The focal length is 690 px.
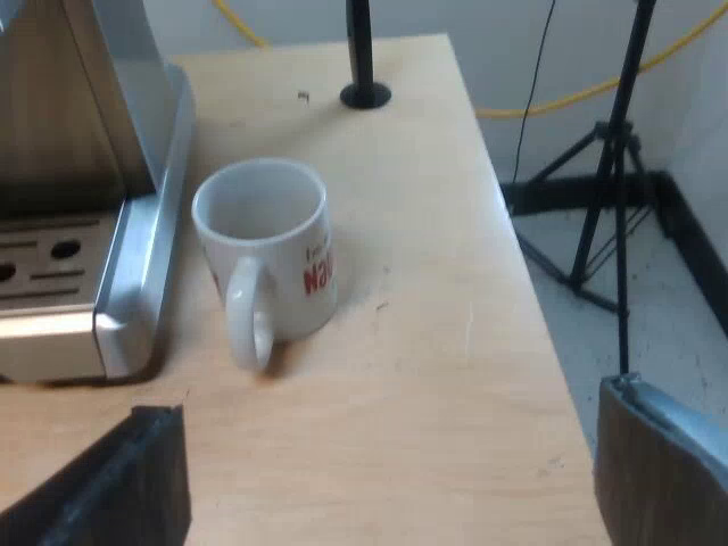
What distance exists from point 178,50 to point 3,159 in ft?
3.076

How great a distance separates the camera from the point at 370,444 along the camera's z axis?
41.4cm

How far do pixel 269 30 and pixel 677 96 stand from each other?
882 millimetres

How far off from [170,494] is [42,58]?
1.294 ft

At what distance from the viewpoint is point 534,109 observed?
4.864 feet

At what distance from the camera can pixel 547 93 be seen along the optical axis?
1.460 m

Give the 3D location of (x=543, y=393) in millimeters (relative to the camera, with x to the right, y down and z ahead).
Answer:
(106, 68, 437)

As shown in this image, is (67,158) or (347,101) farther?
(347,101)

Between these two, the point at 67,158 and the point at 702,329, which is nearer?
the point at 67,158

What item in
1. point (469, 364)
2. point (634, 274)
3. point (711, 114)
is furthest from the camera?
point (634, 274)

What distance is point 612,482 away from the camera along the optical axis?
0.338 ft

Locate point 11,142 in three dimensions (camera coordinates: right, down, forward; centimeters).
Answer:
(-23.8, -9.4, 46.0)

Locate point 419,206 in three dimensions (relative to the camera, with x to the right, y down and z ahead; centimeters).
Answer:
(3.7, -6.5, 56.7)

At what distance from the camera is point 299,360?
460 millimetres

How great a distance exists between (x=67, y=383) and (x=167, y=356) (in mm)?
64

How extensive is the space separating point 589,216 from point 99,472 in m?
1.460

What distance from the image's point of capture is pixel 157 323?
0.456 metres

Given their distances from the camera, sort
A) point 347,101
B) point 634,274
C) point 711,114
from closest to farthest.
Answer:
1. point 347,101
2. point 711,114
3. point 634,274

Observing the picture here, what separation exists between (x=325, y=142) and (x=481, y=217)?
0.555ft

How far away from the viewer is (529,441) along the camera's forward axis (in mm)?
413

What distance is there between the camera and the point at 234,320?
0.391 meters

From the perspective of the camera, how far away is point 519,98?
146.1cm

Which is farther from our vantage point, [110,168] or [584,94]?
[584,94]
